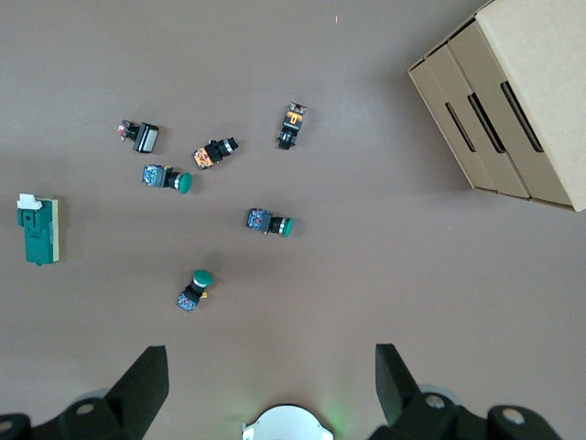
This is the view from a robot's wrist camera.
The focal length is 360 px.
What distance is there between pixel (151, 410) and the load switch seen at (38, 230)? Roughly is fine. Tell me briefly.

Approximately 26 in.

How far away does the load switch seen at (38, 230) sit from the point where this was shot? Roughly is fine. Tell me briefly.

Approximately 25 in.

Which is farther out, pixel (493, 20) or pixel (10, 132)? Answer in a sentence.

Pixel (10, 132) lies farther out.

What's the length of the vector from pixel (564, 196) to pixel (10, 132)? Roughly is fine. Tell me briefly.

Roughly 34 in.

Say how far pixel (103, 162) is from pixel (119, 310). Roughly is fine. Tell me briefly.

roughly 11 in

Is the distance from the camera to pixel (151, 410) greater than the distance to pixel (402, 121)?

no

